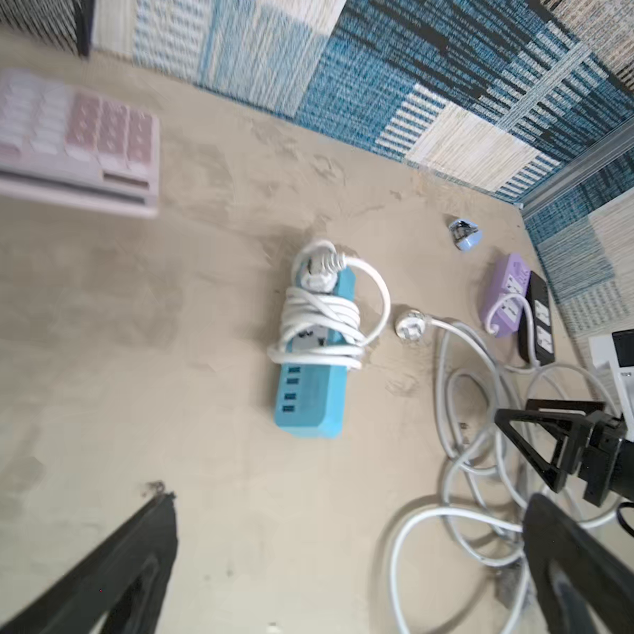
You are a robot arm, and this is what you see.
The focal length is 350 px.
gripper centering move for the pink calculator (meters): 0.24 to the left / 0.07 up
gap fingertips the blue power strip (meters): 0.20
distance from camera to the pink calculator (meters): 0.29
